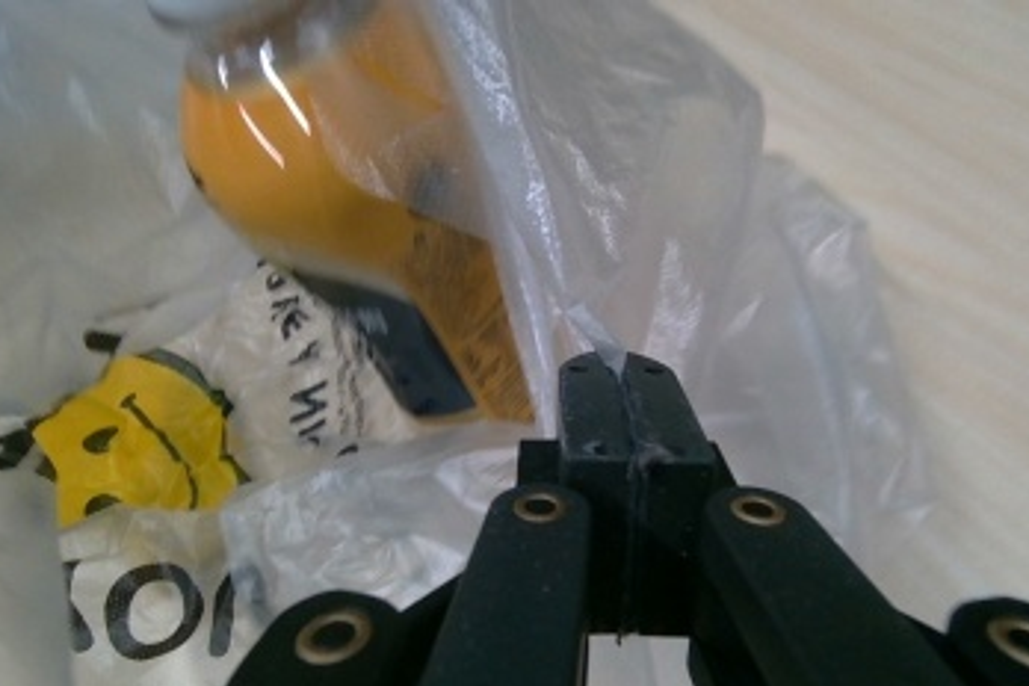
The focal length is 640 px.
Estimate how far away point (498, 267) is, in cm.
14.2
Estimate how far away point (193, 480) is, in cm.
22.9
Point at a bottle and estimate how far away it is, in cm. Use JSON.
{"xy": [323, 125], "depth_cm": 9.6}
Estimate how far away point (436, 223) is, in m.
0.11
